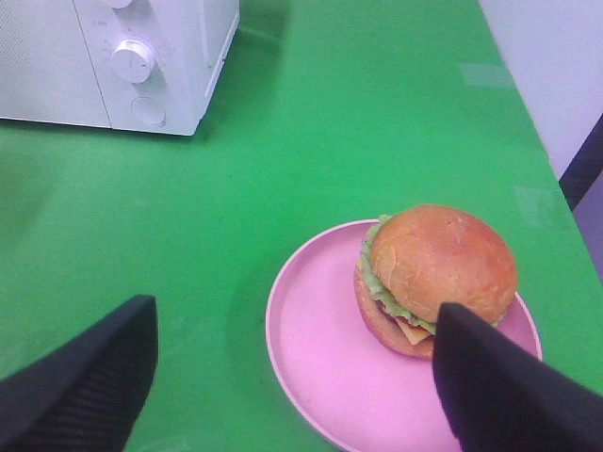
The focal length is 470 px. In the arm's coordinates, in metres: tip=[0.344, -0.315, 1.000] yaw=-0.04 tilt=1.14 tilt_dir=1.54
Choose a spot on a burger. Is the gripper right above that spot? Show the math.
Burger: at (434, 276)
Going straight down, the gripper lands: below the picture
Error right in the picture ≈ 0.090 m
Error up in the picture ≈ 0.123 m
Picture right, in the arm's axes = (cos(yaw), sin(yaw)) = (cos(-0.04), sin(-0.04)) = (0.999, -0.040)
Picture up, in the arm's axes = (-sin(yaw), cos(yaw)) = (0.040, 0.999)
Move = error right × picture right + error up × picture up = 0.090 × (0.999, -0.040) + 0.123 × (0.040, 0.999) = (0.095, 0.119) m
Target = tip + move = (0.344, -0.315) + (0.095, 0.119) = (0.439, -0.196) m
Length of the move = √(0.095² + 0.119²) = 0.152 m
Lined up (within 0.02 m)? 0.152 ≥ 0.02, so no
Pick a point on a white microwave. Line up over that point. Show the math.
White microwave: at (113, 67)
Going straight down, the gripper lands: below the picture
Error right in the picture ≈ -0.170 m
Error up in the picture ≈ 0.340 m
Picture right, in the arm's axes = (cos(yaw), sin(yaw)) = (cos(-0.04), sin(-0.04)) = (0.999, -0.040)
Picture up, in the arm's axes = (-sin(yaw), cos(yaw)) = (0.040, 0.999)
Move = error right × picture right + error up × picture up = -0.170 × (0.999, -0.040) + 0.340 × (0.040, 0.999) = (-0.156, 0.346) m
Target = tip + move = (0.344, -0.315) + (-0.156, 0.346) = (0.188, 0.031) m
Length of the move = √((-0.156)² + 0.346²) = 0.380 m
Lined up before moving (within 0.02 m)? 0.380 ≥ 0.02, so no
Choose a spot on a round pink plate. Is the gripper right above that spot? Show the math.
Round pink plate: at (320, 363)
Going straight down, the gripper lands: below the picture
Error right in the picture ≈ 0.019 m
Error up in the picture ≈ 0.107 m
Picture right, in the arm's axes = (cos(yaw), sin(yaw)) = (cos(-0.04), sin(-0.04)) = (0.999, -0.040)
Picture up, in the arm's axes = (-sin(yaw), cos(yaw)) = (0.040, 0.999)
Move = error right × picture right + error up × picture up = 0.019 × (0.999, -0.040) + 0.107 × (0.040, 0.999) = (0.023, 0.106) m
Target = tip + move = (0.344, -0.315) + (0.023, 0.106) = (0.367, -0.209) m
Length of the move = √(0.023² + 0.106²) = 0.108 m
Lined up (within 0.02 m)? 0.108 ≥ 0.02, so no
